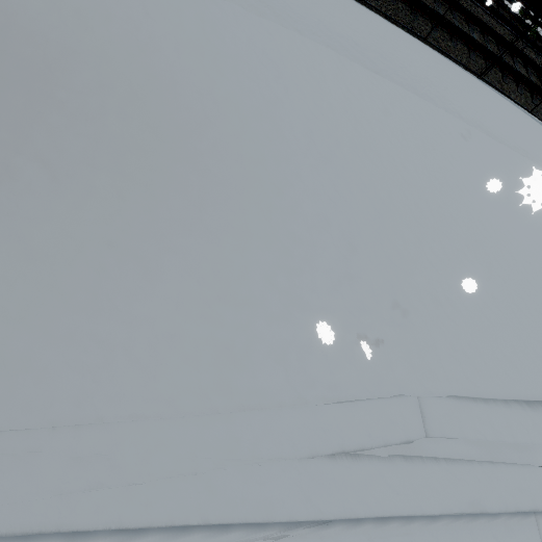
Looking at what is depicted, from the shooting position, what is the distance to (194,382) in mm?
2163

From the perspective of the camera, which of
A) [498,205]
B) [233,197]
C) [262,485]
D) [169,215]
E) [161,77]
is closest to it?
[262,485]

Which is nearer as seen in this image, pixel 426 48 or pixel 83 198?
pixel 83 198

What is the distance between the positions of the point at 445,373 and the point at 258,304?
1.95m

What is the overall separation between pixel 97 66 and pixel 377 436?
3.85 m

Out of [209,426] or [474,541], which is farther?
[474,541]

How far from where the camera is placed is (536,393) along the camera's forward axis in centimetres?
346

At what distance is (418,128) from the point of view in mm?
5120

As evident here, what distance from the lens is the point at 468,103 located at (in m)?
7.11

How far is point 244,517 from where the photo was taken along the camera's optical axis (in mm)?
1925

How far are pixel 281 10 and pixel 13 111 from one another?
14.9 feet

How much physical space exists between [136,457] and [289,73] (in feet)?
14.3

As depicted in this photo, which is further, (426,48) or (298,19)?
(426,48)

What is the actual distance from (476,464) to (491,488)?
0.66 ft

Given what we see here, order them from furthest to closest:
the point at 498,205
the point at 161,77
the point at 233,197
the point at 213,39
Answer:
1. the point at 498,205
2. the point at 213,39
3. the point at 161,77
4. the point at 233,197

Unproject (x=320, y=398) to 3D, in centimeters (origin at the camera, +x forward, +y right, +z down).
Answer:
(246, 38, 95)

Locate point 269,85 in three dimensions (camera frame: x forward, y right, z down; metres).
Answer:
(3.95, 0.00, -2.19)

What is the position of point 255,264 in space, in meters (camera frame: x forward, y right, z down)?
(2.74, -0.12, -0.05)

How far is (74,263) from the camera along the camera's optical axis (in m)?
2.20

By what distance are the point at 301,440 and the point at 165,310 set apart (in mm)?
1263

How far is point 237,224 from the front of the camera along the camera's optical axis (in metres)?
2.86

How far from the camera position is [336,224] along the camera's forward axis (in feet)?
11.0

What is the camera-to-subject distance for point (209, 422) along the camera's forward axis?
2.07m
